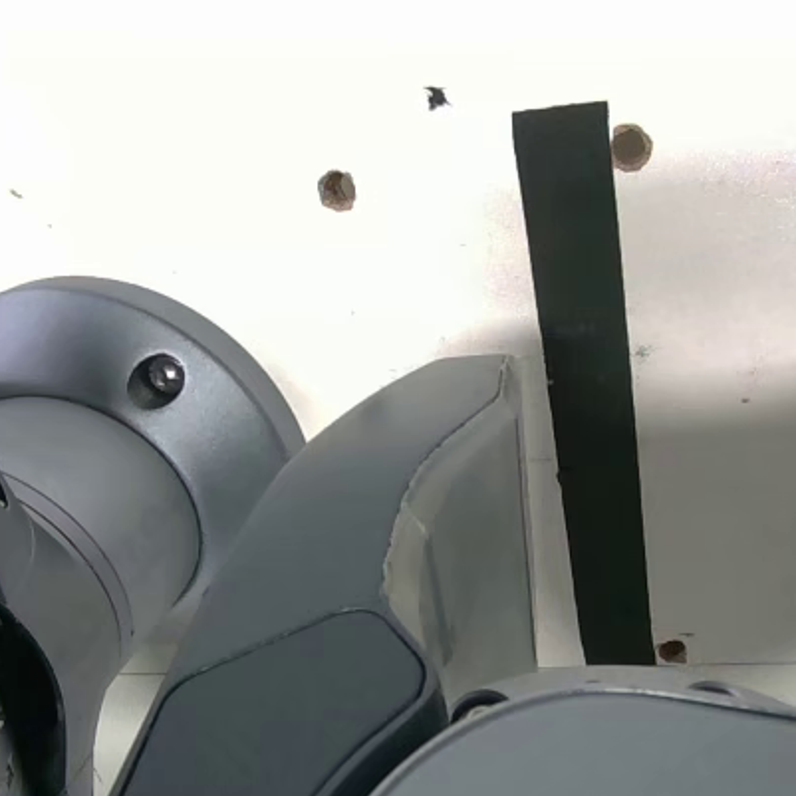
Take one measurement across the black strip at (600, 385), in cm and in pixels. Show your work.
Physical size ≈ 1.9 cm
Endpoints: (550, 390), (629, 383)
Apparent size = sqrt((629 - 550)^2 + (390 - 383)^2) = 79 px
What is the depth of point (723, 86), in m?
0.154
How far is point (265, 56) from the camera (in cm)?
16.1
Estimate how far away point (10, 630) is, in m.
0.129
